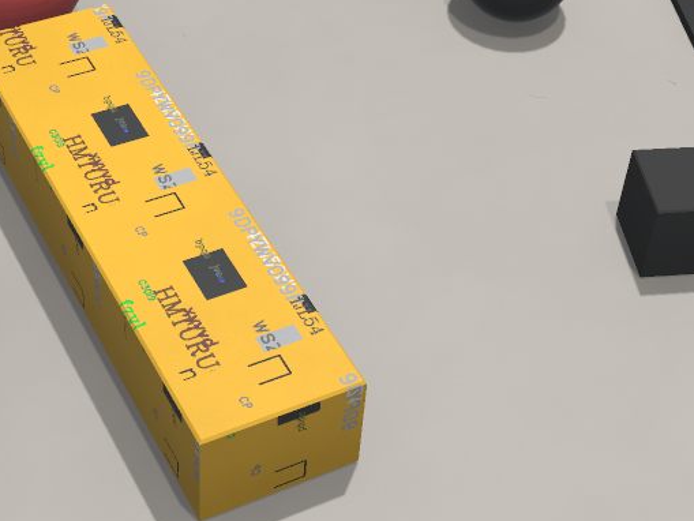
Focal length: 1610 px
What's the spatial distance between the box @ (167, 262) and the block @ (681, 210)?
0.155 m

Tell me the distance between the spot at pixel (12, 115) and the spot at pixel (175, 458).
Around 0.124 m.

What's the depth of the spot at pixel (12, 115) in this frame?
Roughly 0.485 m from the viewpoint.

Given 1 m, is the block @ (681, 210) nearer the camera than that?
yes

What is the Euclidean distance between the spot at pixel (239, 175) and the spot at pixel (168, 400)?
approx 0.124 m

